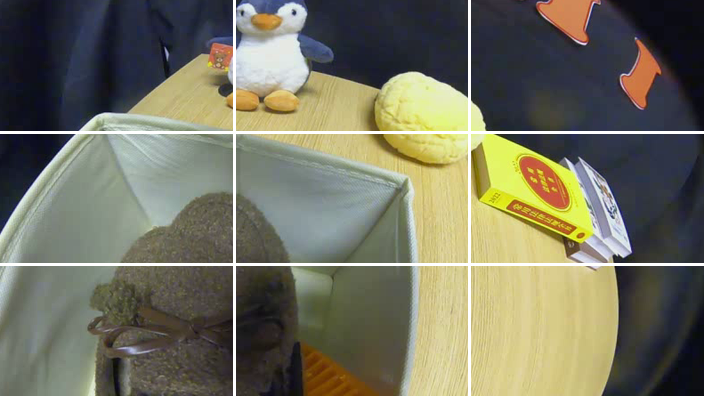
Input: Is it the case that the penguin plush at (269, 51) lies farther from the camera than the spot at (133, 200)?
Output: yes
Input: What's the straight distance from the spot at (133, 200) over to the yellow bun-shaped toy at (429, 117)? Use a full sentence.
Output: The yellow bun-shaped toy at (429, 117) lies at a distance from the spot at (133, 200) of about 364 mm.
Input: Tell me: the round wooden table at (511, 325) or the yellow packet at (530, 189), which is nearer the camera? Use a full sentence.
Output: In the comparison between the round wooden table at (511, 325) and the yellow packet at (530, 189), the closer to the camera is the round wooden table.
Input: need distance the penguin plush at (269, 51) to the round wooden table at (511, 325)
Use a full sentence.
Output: Going straight from the penguin plush at (269, 51) to the round wooden table at (511, 325) covers 555 mm.
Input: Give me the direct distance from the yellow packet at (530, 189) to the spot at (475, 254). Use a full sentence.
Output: distance from the yellow packet at (530, 189) to the spot at (475, 254) is roughly 188 mm
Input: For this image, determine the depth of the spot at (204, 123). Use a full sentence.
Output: The spot at (204, 123) appears at a camera distance of 389 mm.
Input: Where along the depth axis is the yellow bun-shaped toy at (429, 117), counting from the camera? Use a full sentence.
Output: From where the picture was taken, the yellow bun-shaped toy at (429, 117) is about 380 mm away.
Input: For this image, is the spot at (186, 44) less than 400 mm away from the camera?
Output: no
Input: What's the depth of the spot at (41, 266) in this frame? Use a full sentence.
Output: Along the camera's viewing axis, the spot at (41, 266) is 92 mm out.
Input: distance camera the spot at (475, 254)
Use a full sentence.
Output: From the viewpoint of this photo, the spot at (475, 254) is 372 mm away.
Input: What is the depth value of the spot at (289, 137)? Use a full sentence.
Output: From the viewpoint of this photo, the spot at (289, 137) is 409 mm away.
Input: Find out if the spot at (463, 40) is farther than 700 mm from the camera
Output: no
